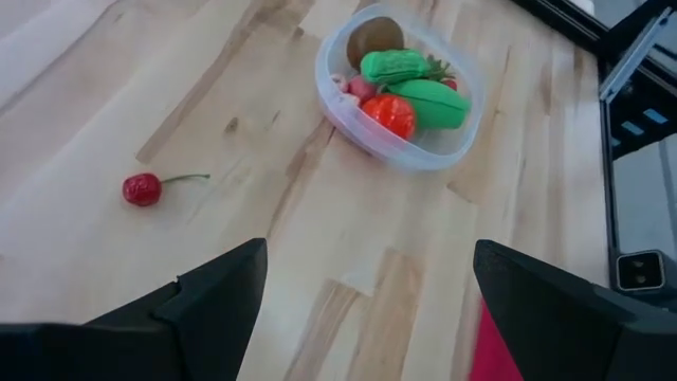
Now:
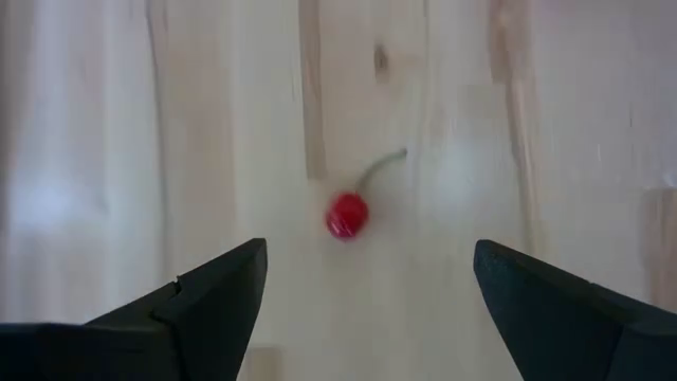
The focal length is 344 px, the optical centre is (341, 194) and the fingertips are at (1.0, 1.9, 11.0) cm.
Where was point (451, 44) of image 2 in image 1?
[275, 143]
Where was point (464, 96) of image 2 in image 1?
[265, 171]
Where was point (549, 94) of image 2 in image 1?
[310, 198]
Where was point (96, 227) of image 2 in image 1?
out of view
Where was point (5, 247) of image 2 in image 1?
out of view
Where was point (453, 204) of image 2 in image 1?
[219, 224]
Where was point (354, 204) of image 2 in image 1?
[153, 184]
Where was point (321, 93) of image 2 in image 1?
[183, 119]
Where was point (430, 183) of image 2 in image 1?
[213, 205]
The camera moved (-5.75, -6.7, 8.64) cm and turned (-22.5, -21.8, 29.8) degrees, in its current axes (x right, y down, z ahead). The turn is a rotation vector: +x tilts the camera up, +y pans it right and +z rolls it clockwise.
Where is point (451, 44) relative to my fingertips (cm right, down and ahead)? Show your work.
Match in image 1: (275, 143)
Lens distortion: small
With the camera's turn undone = (275, 143) rotated by (22.5, 21.8, -29.8) degrees = (346, 7)
Disparity in x = 346 − 451 = -105 px
Pixels from centre = 346 − 341 = 5 px
Depth = (focal length × move right − pixels from centre × move ahead) ÷ disparity = (344 × (-5.75) − 5 × 8.64) ÷ (-105) = (-1978 − 43.2) ÷ (-105) = -2021.2 ÷ (-105) = 19.2 cm
Right of the camera = (x − centre x) × depth ÷ focal length = (451 − 341) × 19.2 ÷ 344 = 6.1 cm
Down from the camera = (y − centre y) × depth ÷ focal length = (44 − 194) × 19.2 ÷ 344 = -8.4 cm
Offset = (right, down, depth) − fingertips = (6.1, -8.4, 19.2) − (1.0, 1.9, 11.0) = (5.1, -10.3, 8.2) cm
Is that point where the fingertips would close? no
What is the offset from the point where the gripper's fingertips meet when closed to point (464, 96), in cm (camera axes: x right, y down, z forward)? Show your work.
Match in image 1: (265, 171)
Lens distortion: small
With the camera's turn undone = (265, 171) rotated by (22.5, 21.8, -29.8) degrees = (354, 42)
Disparity in x = 354 − 464 = -110 px
Pixels from centre = 354 − 341 = 13 px
Depth = (focal length × move right − pixels from centre × move ahead) ÷ disparity = (344 × (-5.75) − 13 × 8.64) ÷ (-110) = (-1978 − 112.32) ÷ (-110) = -2090.32 ÷ (-110) = 19.0 cm
Right of the camera = (x − centre x) × depth ÷ focal length = (464 − 341) × 19.0 ÷ 344 = 6.8 cm
Down from the camera = (y − centre y) × depth ÷ focal length = (96 − 194) × 19.0 ÷ 344 = -5.4 cm
Offset = (right, down, depth) − fingertips = (6.8, -5.4, 19.0) − (1.0, 1.9, 11.0) = (5.8, -7.3, 8.0) cm
Is that point where the fingertips would close? no
